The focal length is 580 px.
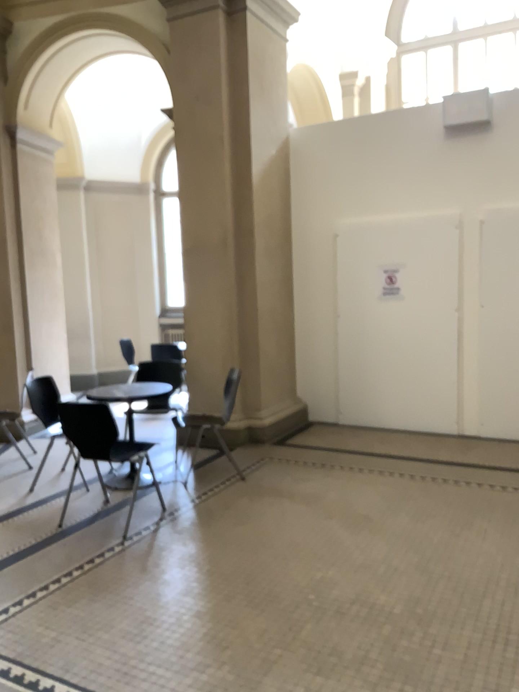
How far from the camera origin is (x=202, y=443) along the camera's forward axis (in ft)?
16.4

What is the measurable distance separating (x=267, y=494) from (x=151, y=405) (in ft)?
3.64

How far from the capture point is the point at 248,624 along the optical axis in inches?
101

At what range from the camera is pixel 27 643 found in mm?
2445

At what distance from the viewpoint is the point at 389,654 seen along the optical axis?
2.32 meters

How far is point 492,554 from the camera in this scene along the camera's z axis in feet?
10.3

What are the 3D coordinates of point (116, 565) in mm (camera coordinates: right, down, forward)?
(-781, 1196, 3164)

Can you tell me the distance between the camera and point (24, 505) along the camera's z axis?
4.11 m

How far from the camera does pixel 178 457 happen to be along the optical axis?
178 inches

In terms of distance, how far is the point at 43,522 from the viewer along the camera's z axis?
381cm

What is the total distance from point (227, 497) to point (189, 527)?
1.73ft

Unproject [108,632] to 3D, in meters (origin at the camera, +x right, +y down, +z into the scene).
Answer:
(-0.66, 1.24, 2.52)

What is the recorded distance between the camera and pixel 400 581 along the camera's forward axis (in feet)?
9.44

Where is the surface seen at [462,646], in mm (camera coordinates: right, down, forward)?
(812, 1216, 2354)

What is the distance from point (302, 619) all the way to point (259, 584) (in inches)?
14.8
